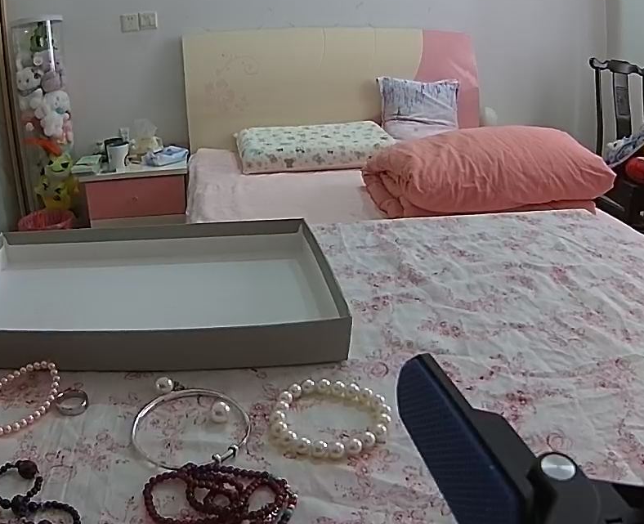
Quick one: depth of the grey tray at <134, 346>, in mm? No need to be exact. Reply in plain English.
I'd estimate 310 mm.
Is the floral bedsheet at <518, 342> farther from the camera than the point at <119, 388>, or is it the other way around? Reply in plain English.
Farther: the floral bedsheet at <518, 342>
which one is more distant the point at <104, 306> or the point at <330, 512>
Reply in plain English.
That would be the point at <104, 306>.
So how far away from us is the point at <384, 15> in this picture, in mm? No need to be exact. Reply in plain English.
I'd estimate 2304 mm.
Taking the point at <599, 221> as the closer one, how much farther is the point at <73, 65>, in mm? No need to be exact. Reply in plain English.
Estimated 1419 mm.
